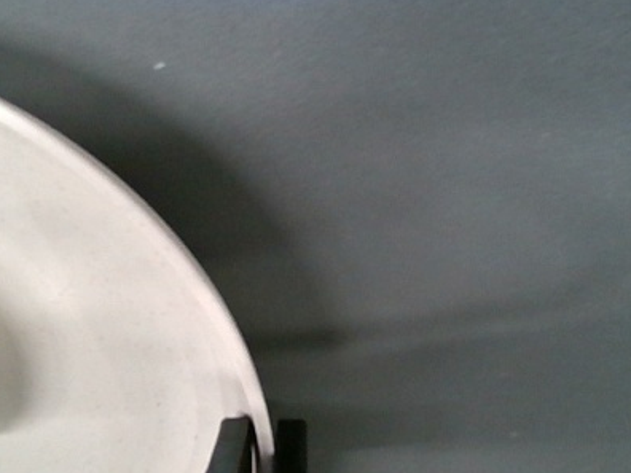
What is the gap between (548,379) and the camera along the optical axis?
16.3 cm

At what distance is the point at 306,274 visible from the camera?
0.497 feet

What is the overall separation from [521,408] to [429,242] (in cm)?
5.8

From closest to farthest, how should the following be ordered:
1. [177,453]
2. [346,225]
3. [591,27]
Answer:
[591,27] < [346,225] < [177,453]

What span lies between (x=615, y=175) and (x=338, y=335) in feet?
0.245

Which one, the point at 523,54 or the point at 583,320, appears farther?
the point at 583,320

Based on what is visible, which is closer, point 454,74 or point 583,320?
point 454,74

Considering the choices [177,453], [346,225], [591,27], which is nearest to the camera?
[591,27]

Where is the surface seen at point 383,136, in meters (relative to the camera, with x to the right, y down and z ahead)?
(0.015, -0.022, 0.135)

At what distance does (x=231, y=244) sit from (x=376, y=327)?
0.140 ft

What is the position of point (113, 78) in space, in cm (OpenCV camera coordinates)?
(-4.3, -3.4, 13.1)

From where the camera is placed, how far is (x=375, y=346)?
16.1 centimetres

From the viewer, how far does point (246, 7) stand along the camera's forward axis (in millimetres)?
124

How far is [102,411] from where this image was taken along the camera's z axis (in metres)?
0.172

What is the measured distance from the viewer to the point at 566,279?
150 mm

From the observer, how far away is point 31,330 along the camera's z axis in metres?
0.163

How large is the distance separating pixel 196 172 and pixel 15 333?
2.84 inches

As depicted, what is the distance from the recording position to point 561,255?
14.7cm

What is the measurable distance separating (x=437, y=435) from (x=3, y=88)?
5.58 inches

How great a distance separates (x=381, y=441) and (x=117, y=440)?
0.251 ft

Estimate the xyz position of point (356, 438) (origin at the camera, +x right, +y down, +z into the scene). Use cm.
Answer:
(1.2, 5.8, 17.6)

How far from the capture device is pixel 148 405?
169 millimetres
